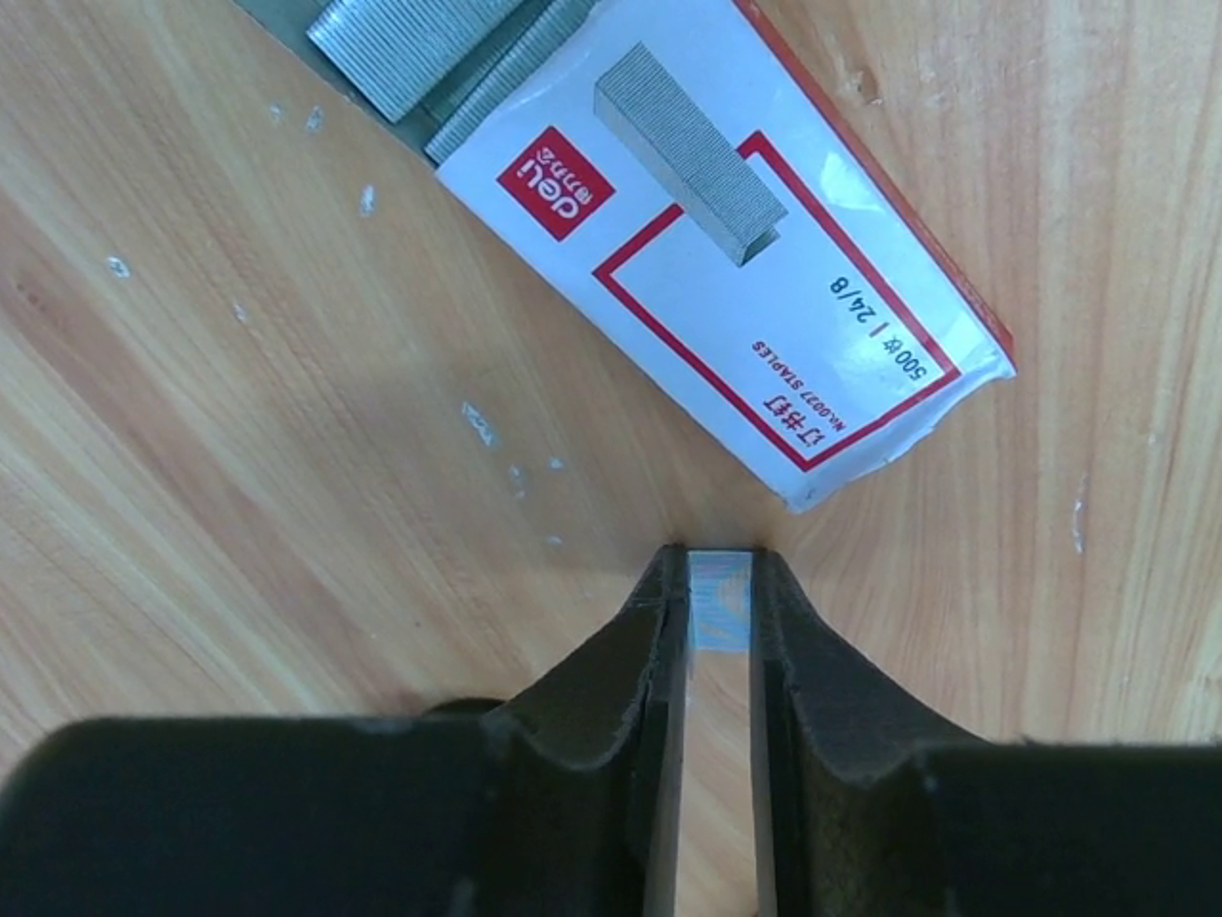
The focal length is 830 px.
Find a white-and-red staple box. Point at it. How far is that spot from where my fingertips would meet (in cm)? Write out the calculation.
Where the fingertips would meet: at (721, 563), depth ≈ 14.9 cm
White-and-red staple box: at (747, 268), depth ≈ 10.0 cm
Forward = object depth - fingertip depth = 10.0 - 14.9 = -4.9 cm
Right of the fingertips ≈ 0.4 cm
Down from the fingertips ≈ -4.1 cm
Straight-line distance = √(forward² + right² + down²) = √((-4.9)² + 0.4² + (-4.1)²) = 6.4 cm
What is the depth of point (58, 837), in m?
0.031
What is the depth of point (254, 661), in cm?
17.5
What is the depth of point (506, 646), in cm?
16.9
